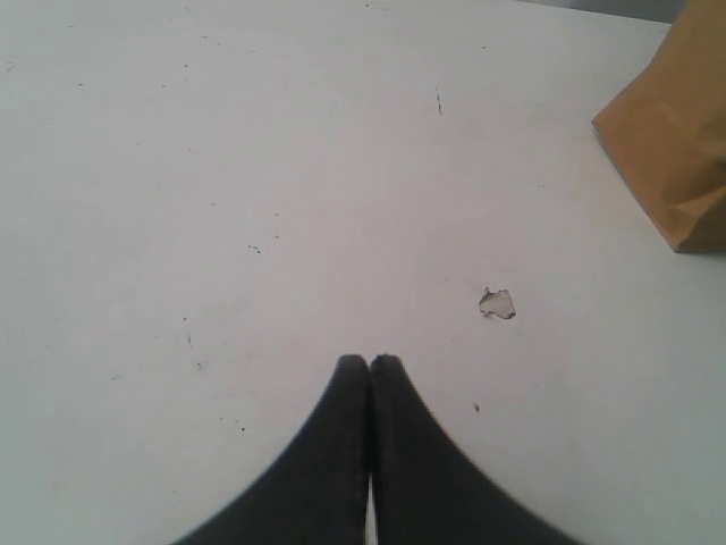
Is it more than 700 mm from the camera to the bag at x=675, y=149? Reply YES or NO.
NO.

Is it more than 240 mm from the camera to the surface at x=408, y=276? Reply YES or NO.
YES.

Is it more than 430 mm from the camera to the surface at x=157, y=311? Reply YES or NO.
NO.

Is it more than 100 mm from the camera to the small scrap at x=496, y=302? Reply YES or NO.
YES.

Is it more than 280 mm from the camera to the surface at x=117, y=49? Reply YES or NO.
YES.

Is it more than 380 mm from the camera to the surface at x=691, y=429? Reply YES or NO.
NO.

